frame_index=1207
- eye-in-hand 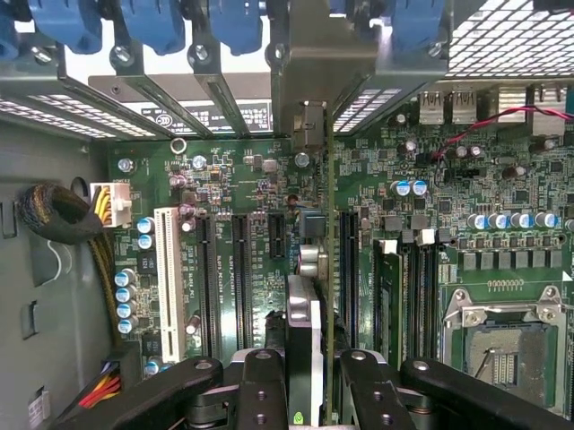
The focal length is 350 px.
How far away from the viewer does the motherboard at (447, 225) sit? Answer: 21 centimetres.
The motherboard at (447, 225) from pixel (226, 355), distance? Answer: 15 centimetres.
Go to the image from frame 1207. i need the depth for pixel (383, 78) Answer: 10 centimetres.
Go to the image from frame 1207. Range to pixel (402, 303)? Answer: 21 centimetres.
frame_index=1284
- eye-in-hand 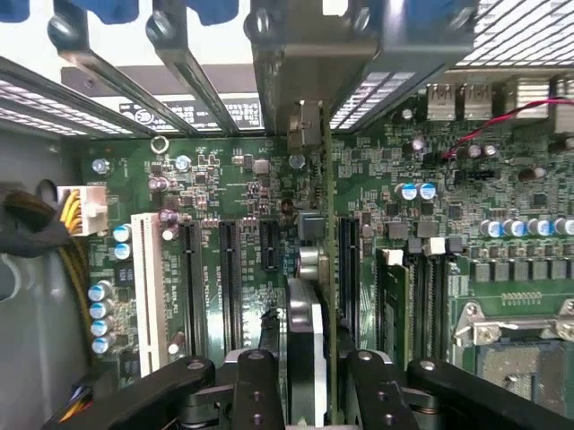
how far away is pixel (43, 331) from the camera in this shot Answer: 16 centimetres.
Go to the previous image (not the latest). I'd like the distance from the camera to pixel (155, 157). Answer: 20 centimetres.
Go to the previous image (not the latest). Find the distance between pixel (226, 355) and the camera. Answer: 21 centimetres.
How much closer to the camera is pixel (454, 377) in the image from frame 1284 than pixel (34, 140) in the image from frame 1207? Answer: 6 centimetres.
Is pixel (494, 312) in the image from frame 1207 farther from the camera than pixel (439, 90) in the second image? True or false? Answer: True.
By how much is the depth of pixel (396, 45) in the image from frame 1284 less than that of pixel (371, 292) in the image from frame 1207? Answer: 13 centimetres.
